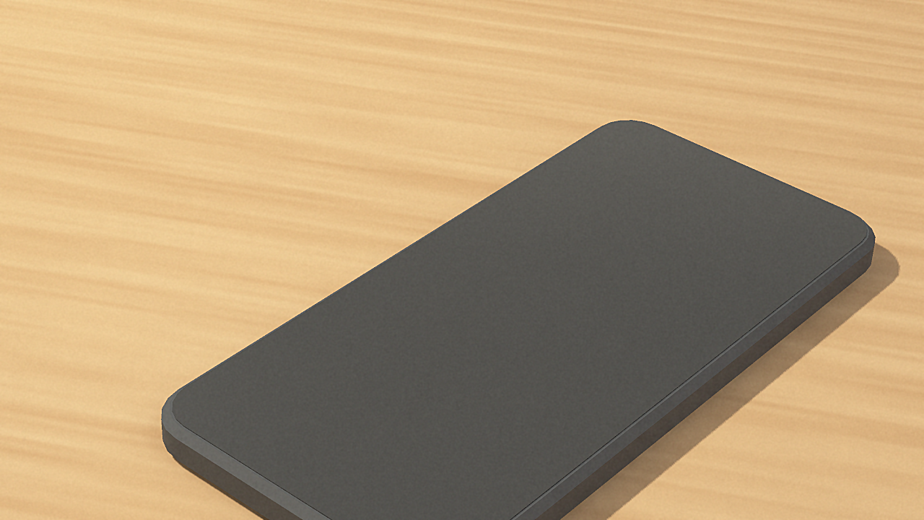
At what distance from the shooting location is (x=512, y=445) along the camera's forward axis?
35.2cm

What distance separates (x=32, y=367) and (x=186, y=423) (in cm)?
4.2

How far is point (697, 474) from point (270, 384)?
7.9 cm

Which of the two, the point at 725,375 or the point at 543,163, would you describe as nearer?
the point at 725,375

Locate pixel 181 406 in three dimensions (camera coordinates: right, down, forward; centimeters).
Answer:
(-5.0, 2.6, 35.8)

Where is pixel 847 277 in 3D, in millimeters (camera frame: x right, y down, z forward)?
(78, 4, 405)

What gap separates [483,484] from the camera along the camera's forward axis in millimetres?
344

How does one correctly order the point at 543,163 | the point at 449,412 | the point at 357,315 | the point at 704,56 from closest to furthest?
the point at 449,412 → the point at 357,315 → the point at 543,163 → the point at 704,56

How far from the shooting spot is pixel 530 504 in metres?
0.340

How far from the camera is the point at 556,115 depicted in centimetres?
46.1

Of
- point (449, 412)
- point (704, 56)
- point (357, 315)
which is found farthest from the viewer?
point (704, 56)

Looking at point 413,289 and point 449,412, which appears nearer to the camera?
point 449,412

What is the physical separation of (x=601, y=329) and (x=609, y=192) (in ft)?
0.158

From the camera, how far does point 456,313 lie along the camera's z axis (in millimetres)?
384

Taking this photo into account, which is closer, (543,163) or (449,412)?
(449,412)

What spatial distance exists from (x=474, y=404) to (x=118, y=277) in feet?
0.284

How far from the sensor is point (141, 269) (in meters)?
0.407

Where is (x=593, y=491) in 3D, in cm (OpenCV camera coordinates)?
(2.3, 4.1, 35.2)

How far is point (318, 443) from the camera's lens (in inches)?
13.82

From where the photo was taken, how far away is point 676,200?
41.9 cm

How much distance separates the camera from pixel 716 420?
1.223ft

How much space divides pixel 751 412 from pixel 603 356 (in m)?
0.030
